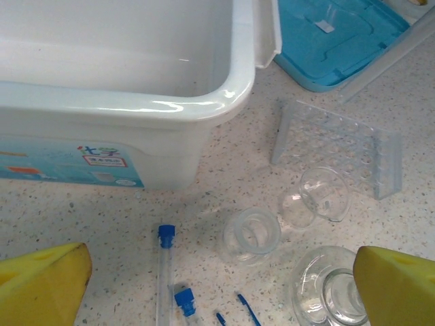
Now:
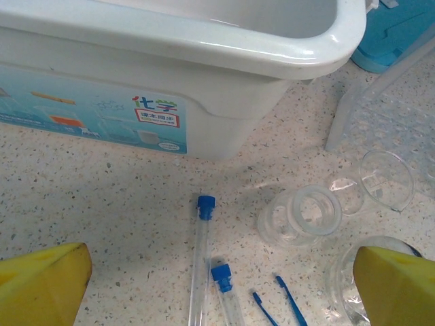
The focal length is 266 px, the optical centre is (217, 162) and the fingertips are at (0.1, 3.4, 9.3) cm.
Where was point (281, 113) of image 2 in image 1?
[234, 138]
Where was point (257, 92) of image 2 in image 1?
[181, 136]
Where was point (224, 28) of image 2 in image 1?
[128, 95]
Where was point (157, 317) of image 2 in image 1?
out of view
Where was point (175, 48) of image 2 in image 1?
[88, 115]
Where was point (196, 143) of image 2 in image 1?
[148, 178]
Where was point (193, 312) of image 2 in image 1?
out of view
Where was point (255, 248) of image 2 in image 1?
[217, 270]
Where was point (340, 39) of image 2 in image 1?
[232, 93]
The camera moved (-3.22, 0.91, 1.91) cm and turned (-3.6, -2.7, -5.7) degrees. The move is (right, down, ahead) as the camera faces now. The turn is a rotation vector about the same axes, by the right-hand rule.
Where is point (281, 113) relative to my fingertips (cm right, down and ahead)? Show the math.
Same point in image 1: (234, 138)
Lens distortion: small
Without the rotation = (234, 138) rotated by (3.6, 2.7, 5.7) degrees = (250, 123)
Shift in x = 250 − 281 = -31 px
Pixels from centre = 250 − 217 = 33 px
Depth = (focal length × move right − pixels from centre × move ahead) / shift = (266 × (-3.22) − 33 × 1.91) / (-31) = (-856.52 − 63.03) / (-31) = -919.55 / (-31) = 29.7 cm
Right of the camera = (x − centre x) × depth / focal length = (281 − 217) × 29.7 / 266 = 7.1 cm
Down from the camera = (y − centre y) × depth / focal length = (113 − 162) × 29.7 / 266 = -5.5 cm
Offset = (right, down, depth) − fingertips = (7.1, -5.5, 29.7) − (0.1, 3.4, 9.3) = (7.0, -8.9, 20.4) cm
Would the fingertips close on that exact spot? no
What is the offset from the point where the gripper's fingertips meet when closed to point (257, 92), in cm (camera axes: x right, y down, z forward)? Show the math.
Same point in image 1: (181, 136)
Lens distortion: small
Without the rotation = (181, 136) rotated by (3.6, 2.7, 5.7) degrees = (197, 116)
Shift in x = 197 − 257 = -60 px
Pixels from centre = 197 − 217 = -20 px
Depth = (focal length × move right − pixels from centre × move ahead) / shift = (266 × (-3.22) − (-20) × 1.91) / (-60) = (-856.52 − (-38.2)) / (-60) = -818.32 / (-60) = 13.6 cm
Right of the camera = (x − centre x) × depth / focal length = (257 − 217) × 13.6 / 266 = 2.0 cm
Down from the camera = (y − centre y) × depth / focal length = (92 − 162) × 13.6 / 266 = -3.6 cm
Offset = (right, down, depth) − fingertips = (2.0, -3.6, 13.6) − (0.1, 3.4, 9.3) = (1.9, -7.0, 4.3) cm
Would the fingertips close on that exact spot? no
